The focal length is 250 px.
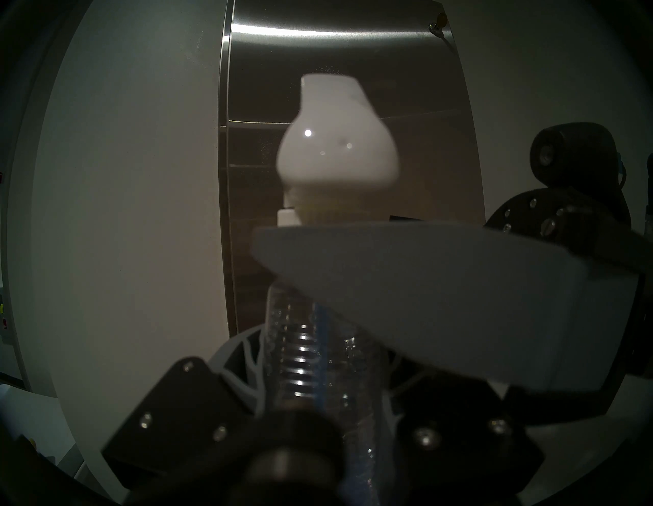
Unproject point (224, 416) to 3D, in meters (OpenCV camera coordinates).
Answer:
(-0.026, 0.042, 0.058)

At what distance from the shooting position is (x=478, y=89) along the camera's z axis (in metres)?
0.305

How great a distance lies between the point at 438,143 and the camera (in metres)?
0.283

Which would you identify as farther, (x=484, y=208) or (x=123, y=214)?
(x=484, y=208)

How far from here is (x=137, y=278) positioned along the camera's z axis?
9.96 inches

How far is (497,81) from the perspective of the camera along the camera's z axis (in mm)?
320

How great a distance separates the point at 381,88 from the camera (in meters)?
0.269

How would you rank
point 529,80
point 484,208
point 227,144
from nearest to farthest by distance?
1. point 227,144
2. point 484,208
3. point 529,80

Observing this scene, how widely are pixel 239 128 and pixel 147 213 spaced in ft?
0.446

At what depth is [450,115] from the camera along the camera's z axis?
286 mm

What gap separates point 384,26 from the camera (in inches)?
10.66

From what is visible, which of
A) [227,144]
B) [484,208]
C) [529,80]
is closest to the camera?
[227,144]

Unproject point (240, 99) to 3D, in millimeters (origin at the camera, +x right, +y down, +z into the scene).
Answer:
(-88, -162, 241)

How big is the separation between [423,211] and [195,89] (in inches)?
11.46

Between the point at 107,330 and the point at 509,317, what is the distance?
0.379m

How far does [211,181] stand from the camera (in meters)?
0.246

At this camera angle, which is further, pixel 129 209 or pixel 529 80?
pixel 529 80

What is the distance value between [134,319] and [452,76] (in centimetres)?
49.5

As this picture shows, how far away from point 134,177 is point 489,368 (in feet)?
1.113

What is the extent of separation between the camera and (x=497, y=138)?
1.008ft

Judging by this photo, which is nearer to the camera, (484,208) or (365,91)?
(365,91)

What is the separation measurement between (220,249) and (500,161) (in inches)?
14.62

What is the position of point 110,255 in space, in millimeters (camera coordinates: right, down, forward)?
(-252, 1, 256)
